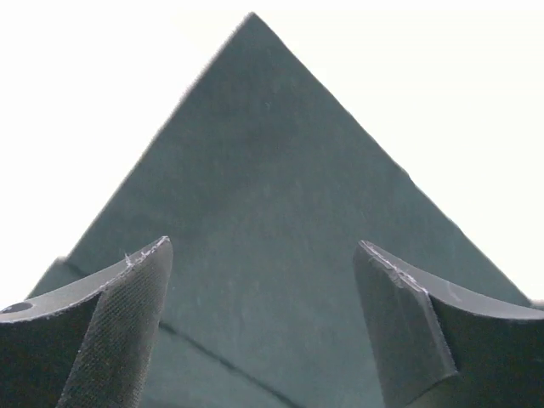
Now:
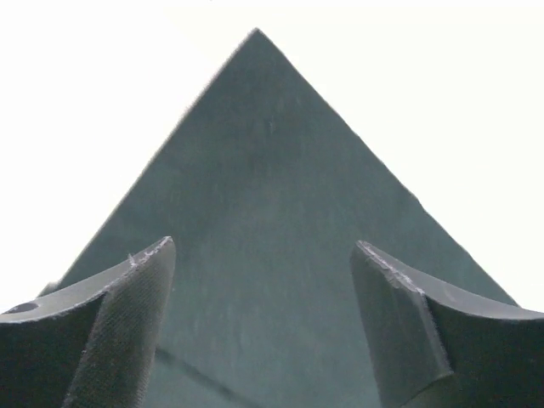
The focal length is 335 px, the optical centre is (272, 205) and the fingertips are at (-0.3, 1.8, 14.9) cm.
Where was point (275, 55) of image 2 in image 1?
[271, 39]
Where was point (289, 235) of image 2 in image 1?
[287, 211]
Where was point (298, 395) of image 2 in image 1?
[299, 369]
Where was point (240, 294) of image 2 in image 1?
[240, 269]
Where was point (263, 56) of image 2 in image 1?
[259, 40]
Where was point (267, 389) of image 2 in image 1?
[268, 363]
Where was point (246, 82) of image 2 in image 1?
[244, 64]
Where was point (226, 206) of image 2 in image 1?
[227, 182]
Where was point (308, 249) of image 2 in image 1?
[306, 225]
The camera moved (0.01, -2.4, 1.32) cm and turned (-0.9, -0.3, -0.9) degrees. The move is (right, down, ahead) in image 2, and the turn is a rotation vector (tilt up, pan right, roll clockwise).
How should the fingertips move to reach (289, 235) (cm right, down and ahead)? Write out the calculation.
Same point in image 1: (287, 211)
Lens distortion: small
Without the rotation = (287, 211) rotated by (0.9, 0.3, 0.9) degrees = (289, 206)
Shift in y = 206 − 235 = -29 px
Pixels from centre = 206 − 205 = 1 px
Depth = (focal length × move down − pixels from centre × move ahead) / shift = (335 × (-2.4) − 1 × 1.32) / (-29) = (-804 − 1.32) / (-29) = -805.32 / (-29) = 27.8 cm
Right of the camera = (x − centre x) × depth / focal length = (289 − 272) × 27.8 / 335 = 1.4 cm
Down from the camera = (y − centre y) × depth / focal length = (235 − 205) × 27.8 / 335 = 2.5 cm
From the fingertips = (right, down, depth) − fingertips = (1.4, 2.5, 27.8) − (-0.3, 1.8, 14.9) = (1.7, 0.7, 12.9) cm
Between the fingers? no
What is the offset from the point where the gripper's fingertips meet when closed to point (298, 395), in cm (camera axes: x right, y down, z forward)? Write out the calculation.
Same point in image 1: (299, 369)
Lens distortion: small
Without the rotation = (299, 369) rotated by (0.9, 0.3, 0.9) degrees = (298, 363)
Shift in y = 363 − 395 = -32 px
Pixels from centre = 363 − 205 = 158 px
Depth = (focal length × move down − pixels from centre × move ahead) / shift = (335 × (-2.4) − 158 × 1.32) / (-32) = (-804 − 208.56) / (-32) = -1012.56 / (-32) = 31.6 cm
Right of the camera ≈ 2.5 cm
Down from the camera ≈ 18.1 cm
From the fingertips = (right, down, depth) − fingertips = (2.5, 18.1, 31.6) − (-0.3, 1.8, 14.9) = (2.8, 16.3, 16.7) cm
Between the fingers? no
